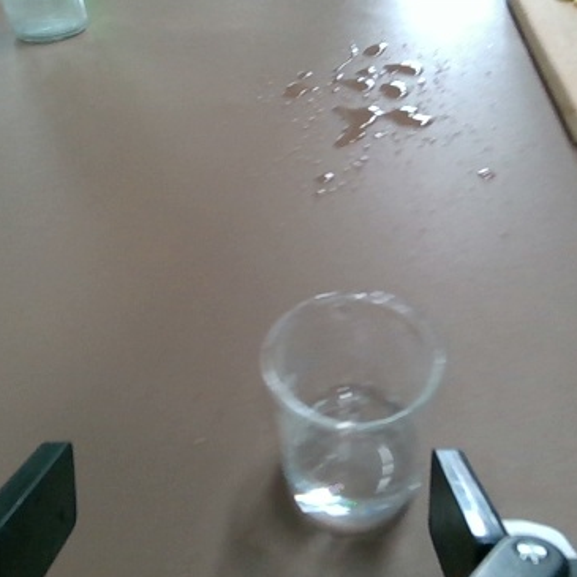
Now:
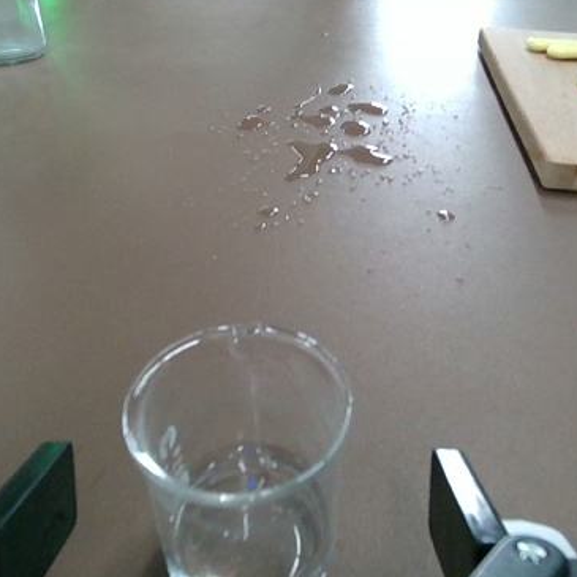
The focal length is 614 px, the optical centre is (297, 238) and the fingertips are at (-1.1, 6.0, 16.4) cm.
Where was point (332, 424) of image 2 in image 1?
[419, 371]
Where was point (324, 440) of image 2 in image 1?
[411, 383]
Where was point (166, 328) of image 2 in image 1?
[245, 295]
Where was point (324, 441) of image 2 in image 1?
[411, 385]
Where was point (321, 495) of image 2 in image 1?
[413, 424]
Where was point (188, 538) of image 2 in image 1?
[307, 456]
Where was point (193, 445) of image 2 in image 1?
[309, 384]
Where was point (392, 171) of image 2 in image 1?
[433, 132]
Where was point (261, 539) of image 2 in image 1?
[357, 461]
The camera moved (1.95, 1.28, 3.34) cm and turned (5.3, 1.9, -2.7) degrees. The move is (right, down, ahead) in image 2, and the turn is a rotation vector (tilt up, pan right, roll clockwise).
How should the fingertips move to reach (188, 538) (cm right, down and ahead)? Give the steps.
Same point in image 1: (307, 456)
Lens distortion: small
Corrected for the turn = (307, 456) rotated by (-5.3, -1.9, 2.7) degrees = (275, 522)
Shift in x = 275 − 188 = 87 px
Pixels from centre = 275 − 297 = -22 px
Depth = (focal length × move right − pixels from centre × move ahead) ÷ shift = (614 × 1.95 − (-22) × 3.34) ÷ 87 = (1197.3 − (-73.48)) ÷ 87 = 1270.78 ÷ 87 = 14.6 cm
Right of the camera = (x − centre x) × depth ÷ focal length = (188 − 297) × 14.6 ÷ 614 = -2.6 cm
Down from the camera = (y − centre y) × depth ÷ focal length = (538 − 238) × 14.6 ÷ 614 = 7.1 cm
From the fingertips = (right, down, depth) − fingertips = (-2.6, 7.1, 14.6) − (-1.1, 6.0, 16.4) = (-1.5, 1.1, -1.8) cm
Is that point where the fingertips would close? yes
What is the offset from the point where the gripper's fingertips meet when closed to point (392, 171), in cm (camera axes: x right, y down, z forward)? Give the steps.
Same point in image 1: (433, 132)
Lens distortion: small
Corrected for the turn = (433, 132) rotated by (-5.3, -1.9, 2.7) degrees = (414, 196)
Shift in y = 196 − 171 = 25 px
Pixels from centre = 196 − 238 = -42 px
Depth = (focal length × move down − pixels from centre × move ahead) ÷ shift = (614 × 1.28 − (-42) × 3.34) ÷ 25 = (785.92 − (-140.28)) ÷ 25 = 926.2 ÷ 25 = 37.0 cm
Right of the camera = (x − centre x) × depth ÷ focal length = (392 − 297) × 37.0 ÷ 614 = 5.7 cm
Down from the camera = (y − centre y) × depth ÷ focal length = (171 − 238) × 37.0 ÷ 614 = -4.0 cm
From the fingertips = (right, down, depth) − fingertips = (5.7, -4.0, 37.0) − (-1.1, 6.0, 16.4) = (6.8, -10.0, 20.6) cm
Is that point where the fingertips would close? no
